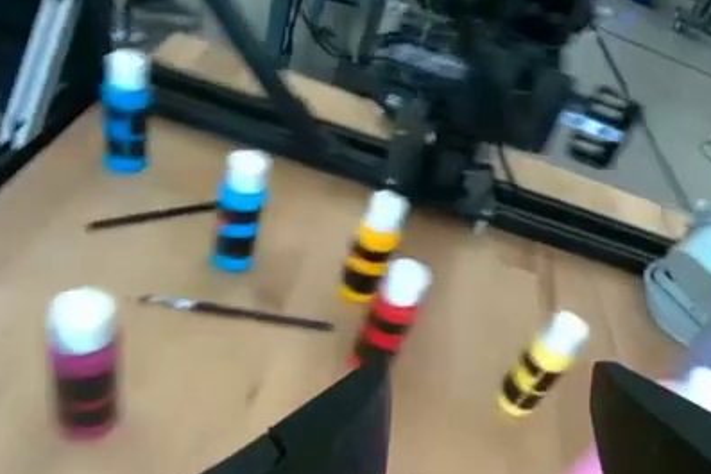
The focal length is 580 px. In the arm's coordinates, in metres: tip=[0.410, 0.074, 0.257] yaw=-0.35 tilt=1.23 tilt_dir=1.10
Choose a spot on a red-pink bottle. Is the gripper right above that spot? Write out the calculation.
Red-pink bottle: at (81, 310)
Going straight down, the gripper lands: below the image
Offset right in the image ≈ -0.143 m
Offset up in the image ≈ 0.138 m
Image right, in the arm's axes = (cos(yaw), sin(yaw)) = (cos(-0.35), sin(-0.35)) = (0.939, -0.343)
Image up, in the arm's axes = (-sin(yaw), cos(yaw)) = (0.343, 0.939)
Move = offset right × image right + offset up × image up = -0.143 × (0.939, -0.343) + 0.138 × (0.343, 0.939) = (-0.087, 0.179) m
New position = tip + move = (0.410, 0.074) + (-0.087, 0.179) = (0.323, 0.253) m
Distance to move = √((-0.087)² + 0.179²) = 0.199 m
Lined up (within 0.02 m)? 0.199 ≥ 0.02, so no
